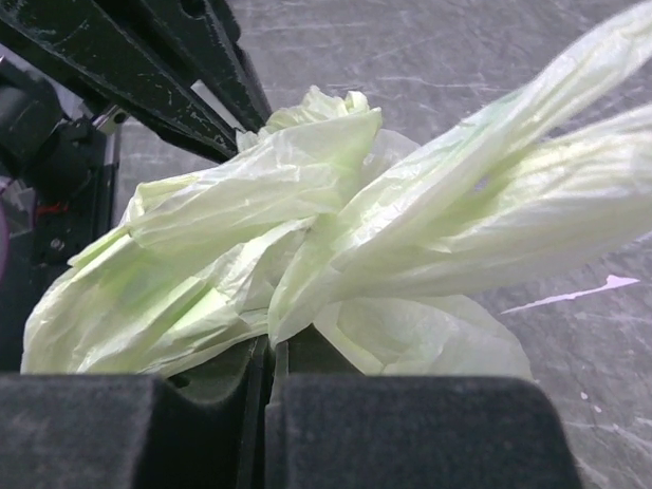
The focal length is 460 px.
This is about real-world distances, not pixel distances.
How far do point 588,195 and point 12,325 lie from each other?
491mm

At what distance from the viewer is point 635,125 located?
10.0 cm

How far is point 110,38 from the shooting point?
13.2 cm

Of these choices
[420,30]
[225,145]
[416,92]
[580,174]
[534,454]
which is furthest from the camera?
[420,30]

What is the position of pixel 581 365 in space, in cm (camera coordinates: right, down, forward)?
(17.8, 8.5, 33.0)

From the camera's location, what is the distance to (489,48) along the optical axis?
487 mm

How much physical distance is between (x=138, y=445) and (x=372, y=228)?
7.3cm

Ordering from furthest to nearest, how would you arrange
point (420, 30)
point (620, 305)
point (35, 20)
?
point (420, 30)
point (620, 305)
point (35, 20)

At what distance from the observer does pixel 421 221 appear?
0.099 meters

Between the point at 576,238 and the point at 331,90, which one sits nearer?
the point at 576,238

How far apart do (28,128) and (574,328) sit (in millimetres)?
478

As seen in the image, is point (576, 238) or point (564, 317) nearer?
point (576, 238)

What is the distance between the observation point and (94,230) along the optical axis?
0.457m

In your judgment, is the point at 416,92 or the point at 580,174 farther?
the point at 416,92

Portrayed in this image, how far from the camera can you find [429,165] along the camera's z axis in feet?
0.334

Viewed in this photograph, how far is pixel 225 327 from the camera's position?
0.315ft

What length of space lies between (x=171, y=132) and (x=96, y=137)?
42.2cm

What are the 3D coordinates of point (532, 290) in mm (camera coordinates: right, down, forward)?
(157, 36, 361)

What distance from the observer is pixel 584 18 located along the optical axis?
48.3 cm

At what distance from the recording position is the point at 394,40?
51.8 cm

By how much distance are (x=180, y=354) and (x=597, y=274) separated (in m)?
0.354

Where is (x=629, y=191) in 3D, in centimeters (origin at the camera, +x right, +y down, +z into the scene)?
(6.1, -1.1, 9.6)

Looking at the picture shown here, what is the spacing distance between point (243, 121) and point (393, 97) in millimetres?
352
